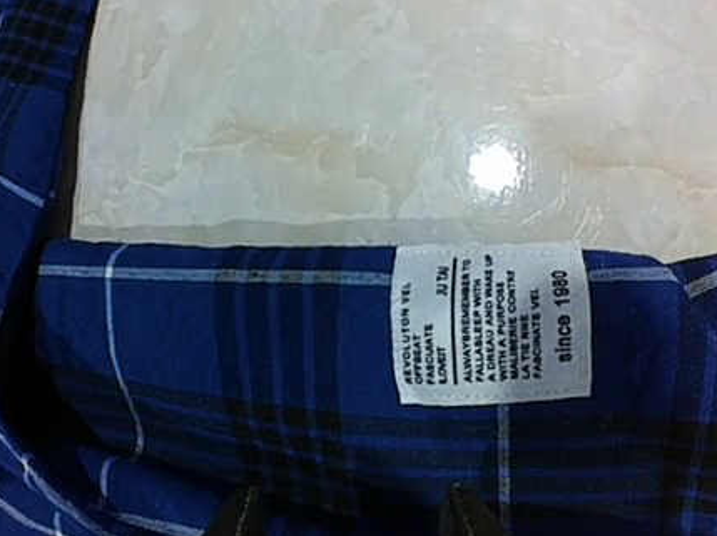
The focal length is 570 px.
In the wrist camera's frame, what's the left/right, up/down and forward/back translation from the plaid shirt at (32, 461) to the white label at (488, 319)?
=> 13.3 centimetres right, then 5.1 centimetres up, then 1.5 centimetres back.
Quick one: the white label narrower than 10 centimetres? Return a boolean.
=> True
